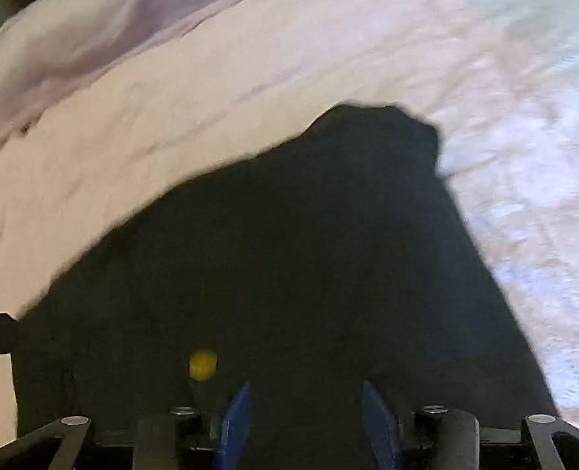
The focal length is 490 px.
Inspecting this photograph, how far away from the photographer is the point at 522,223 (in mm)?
286

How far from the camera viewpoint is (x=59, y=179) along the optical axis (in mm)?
545

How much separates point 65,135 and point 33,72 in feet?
0.528

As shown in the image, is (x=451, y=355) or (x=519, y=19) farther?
(x=519, y=19)

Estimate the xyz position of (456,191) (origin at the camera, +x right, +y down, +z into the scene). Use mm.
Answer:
(113, -31, 318)

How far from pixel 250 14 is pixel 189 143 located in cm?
23.6

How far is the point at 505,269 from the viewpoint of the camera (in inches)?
10.75

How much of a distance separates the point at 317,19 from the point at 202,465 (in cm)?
54.8

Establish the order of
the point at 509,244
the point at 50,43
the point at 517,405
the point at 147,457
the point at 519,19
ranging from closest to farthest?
the point at 147,457
the point at 517,405
the point at 509,244
the point at 519,19
the point at 50,43

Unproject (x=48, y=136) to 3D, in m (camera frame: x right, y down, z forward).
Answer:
(-0.335, -0.142, 0.616)

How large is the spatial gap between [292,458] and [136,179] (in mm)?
347

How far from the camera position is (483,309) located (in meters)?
0.238

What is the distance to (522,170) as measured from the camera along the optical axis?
12.18 inches

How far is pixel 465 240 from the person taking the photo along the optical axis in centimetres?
26.3

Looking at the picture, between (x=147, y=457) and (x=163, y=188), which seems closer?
(x=147, y=457)

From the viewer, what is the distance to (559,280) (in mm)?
255

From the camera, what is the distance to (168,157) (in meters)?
0.482

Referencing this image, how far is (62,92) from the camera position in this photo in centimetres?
66.5

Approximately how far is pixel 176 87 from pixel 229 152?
0.560 feet

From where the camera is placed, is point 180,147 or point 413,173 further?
point 180,147

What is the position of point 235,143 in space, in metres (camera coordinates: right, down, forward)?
(-0.051, -0.087, 0.456)

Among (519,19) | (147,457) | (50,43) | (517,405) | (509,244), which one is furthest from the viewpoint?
(50,43)

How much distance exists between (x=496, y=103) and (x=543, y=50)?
91mm
